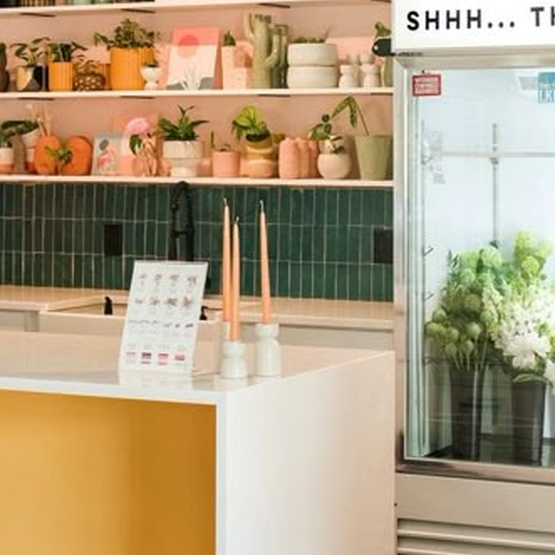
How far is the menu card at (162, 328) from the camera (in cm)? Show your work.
Edges: (171, 261), (153, 379)
Actual size ≈ 34.7 cm
Apparent size = √((171 − 153)² + (379 − 261)²) = 119 px
Focal length ≈ 1680 px
Depth = focal length × actual size / apparent size = 1680 × 34.7 / 119 = 489.9 cm
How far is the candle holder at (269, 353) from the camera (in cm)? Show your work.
Edges: (268, 323), (267, 377)
Actual size ≈ 15.4 cm
Apparent size = √((268 − 267)² + (377 − 323)²) = 54 px
Depth = focal length × actual size / apparent size = 1680 × 15.4 / 54 = 479.1 cm
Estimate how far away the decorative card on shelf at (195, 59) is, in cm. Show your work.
Edges: (192, 27), (192, 92)
Actual size ≈ 31.0 cm
Apparent size = 92 − 27 = 65 px
Depth = focal length × actual size / apparent size = 1680 × 31.0 / 65 = 801.2 cm
